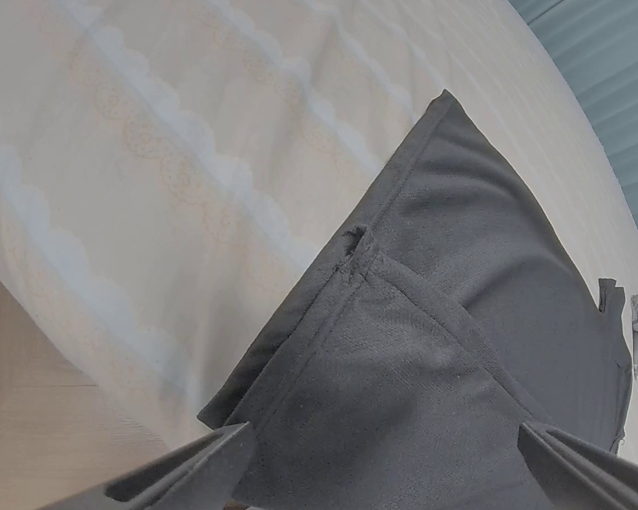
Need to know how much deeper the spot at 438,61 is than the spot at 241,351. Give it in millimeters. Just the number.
138

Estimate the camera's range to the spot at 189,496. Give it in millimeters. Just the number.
56

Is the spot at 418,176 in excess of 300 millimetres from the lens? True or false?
False.

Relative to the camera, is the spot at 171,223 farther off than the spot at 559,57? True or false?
False.

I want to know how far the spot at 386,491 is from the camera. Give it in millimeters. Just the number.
114

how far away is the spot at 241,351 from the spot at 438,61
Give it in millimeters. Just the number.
318

